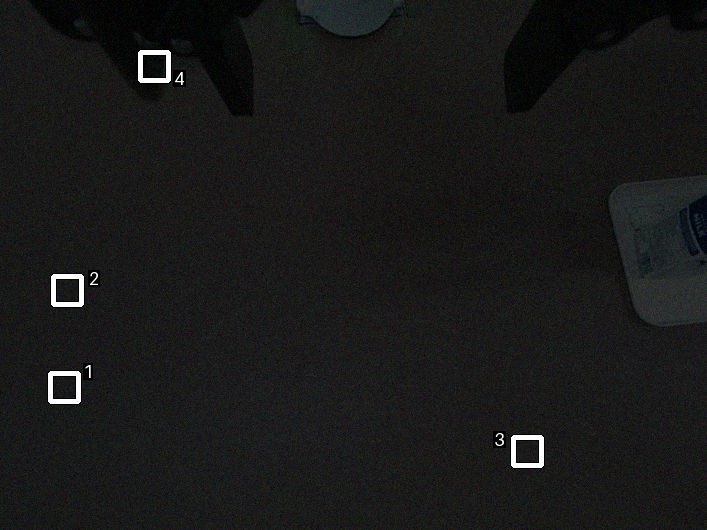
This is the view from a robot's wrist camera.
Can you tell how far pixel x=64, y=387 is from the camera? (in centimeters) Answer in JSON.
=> {"estimate_cm": 60}
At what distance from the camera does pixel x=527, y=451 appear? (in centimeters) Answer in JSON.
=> {"estimate_cm": 57}
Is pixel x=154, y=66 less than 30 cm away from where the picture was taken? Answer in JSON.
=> {"estimate": true}
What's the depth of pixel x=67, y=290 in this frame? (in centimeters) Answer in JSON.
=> {"estimate_cm": 63}
